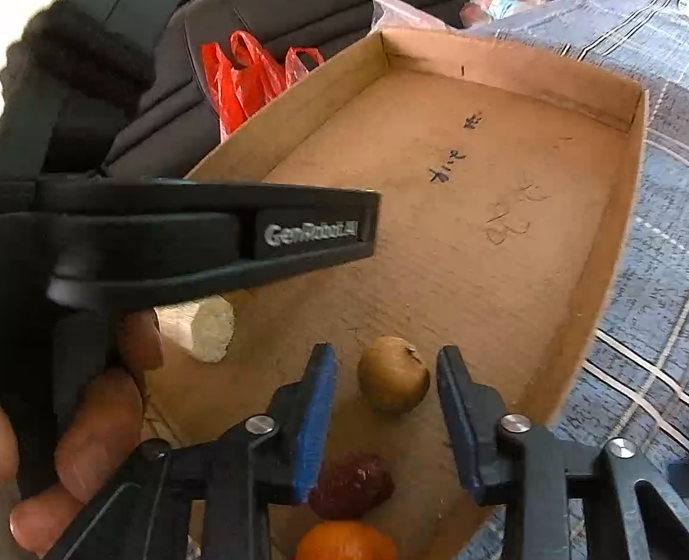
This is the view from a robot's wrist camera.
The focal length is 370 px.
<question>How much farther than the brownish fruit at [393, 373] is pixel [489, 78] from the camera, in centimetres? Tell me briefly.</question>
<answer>Close to 9.0 cm.</answer>
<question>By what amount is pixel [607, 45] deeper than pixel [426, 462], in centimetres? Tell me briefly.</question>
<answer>9.8 cm more distance.</answer>
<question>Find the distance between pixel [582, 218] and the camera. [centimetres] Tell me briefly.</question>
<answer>It's 14.9 cm away.</answer>
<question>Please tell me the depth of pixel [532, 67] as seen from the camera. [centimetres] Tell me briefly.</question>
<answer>Depth: 18.6 cm.</answer>
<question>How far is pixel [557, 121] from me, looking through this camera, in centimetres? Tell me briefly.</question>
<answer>Maybe 18.6 cm.</answer>
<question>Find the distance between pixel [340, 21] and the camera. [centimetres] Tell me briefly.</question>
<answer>I'd say 82.7 cm.</answer>
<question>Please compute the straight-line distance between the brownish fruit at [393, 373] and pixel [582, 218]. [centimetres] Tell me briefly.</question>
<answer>About 11.8 cm, straight-line.</answer>
